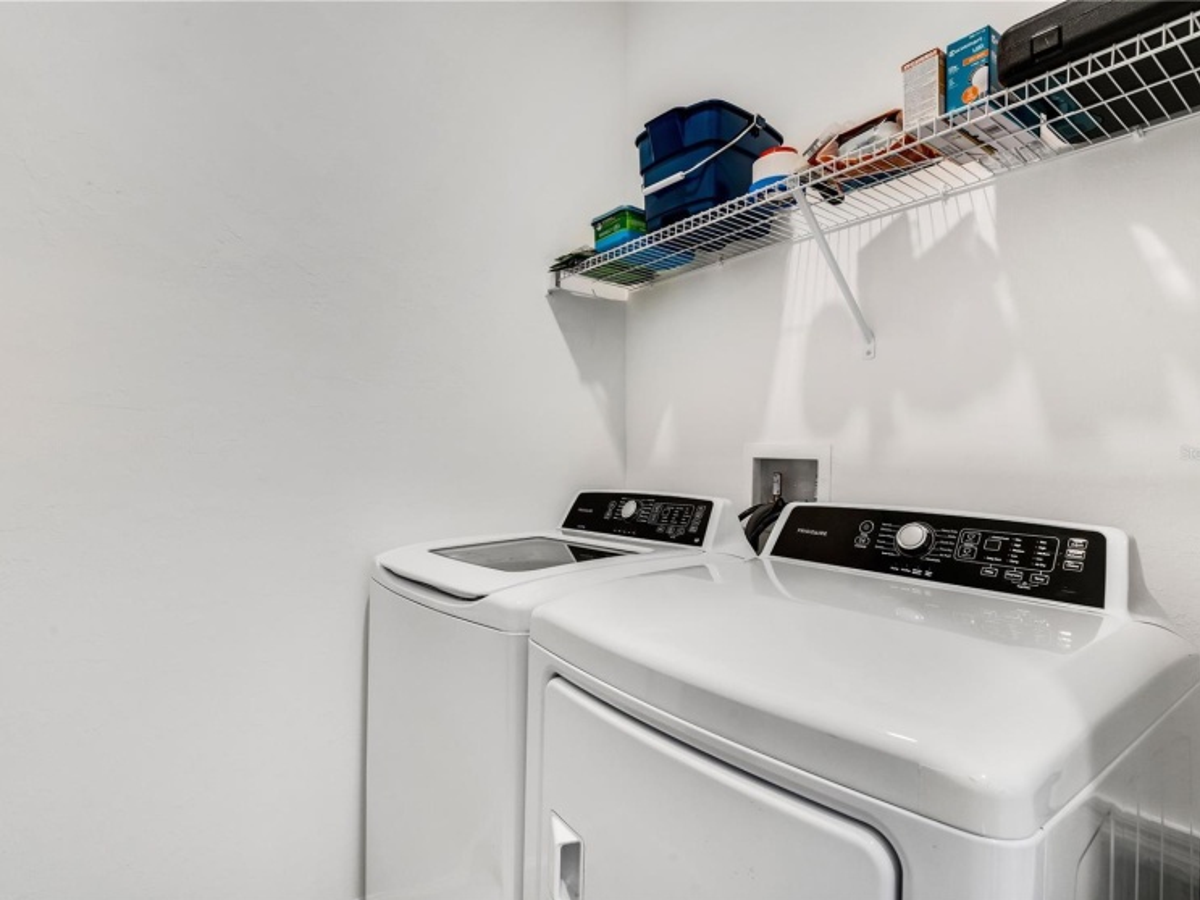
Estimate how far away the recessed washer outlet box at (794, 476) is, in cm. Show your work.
Opposite edges: (750, 473), (831, 473)
Real size ≈ 19.9 cm
Size in pixels = 831 - 750 = 81 px
Focal length ≈ 630 px
Distance from the camera = focal length × real size / size in pixels = 630 × 19.9 / 81 = 154.8 cm
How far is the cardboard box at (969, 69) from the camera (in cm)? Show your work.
Opposite edges: (991, 27), (946, 111)
Real size ≈ 14.7 cm
Size in pixels = √((991 - 946)² + (111 - 27)²) = 95 px
Distance from the camera = focal length × real size / size in pixels = 630 × 14.7 / 95 = 97.5 cm
